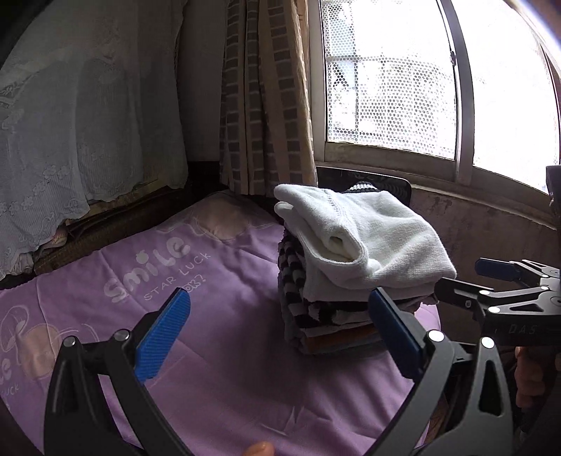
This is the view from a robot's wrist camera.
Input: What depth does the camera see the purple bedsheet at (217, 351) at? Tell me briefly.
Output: Depth: 252mm.
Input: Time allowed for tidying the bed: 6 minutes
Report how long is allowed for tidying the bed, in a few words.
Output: 6 minutes
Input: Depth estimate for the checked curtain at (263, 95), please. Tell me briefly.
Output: Around 534mm.
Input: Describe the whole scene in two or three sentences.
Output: A bed with a printed purple sheet stands beside a bright window, with a stack of folded fabric, white on top, resting on it. A checked curtain hangs by the window and a pale, translucent one hangs on the left. Black gripper fingers with blue pads reach in from the bottom of the view.
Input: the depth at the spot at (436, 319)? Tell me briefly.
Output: Maybe 261mm.
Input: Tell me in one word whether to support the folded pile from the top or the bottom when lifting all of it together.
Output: Bottom
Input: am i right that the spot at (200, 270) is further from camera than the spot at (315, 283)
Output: Yep.
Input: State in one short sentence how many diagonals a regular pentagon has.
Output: A regular pentagon has five diagonals.
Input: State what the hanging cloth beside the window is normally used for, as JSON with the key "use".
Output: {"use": "blocking light and giving privacy"}
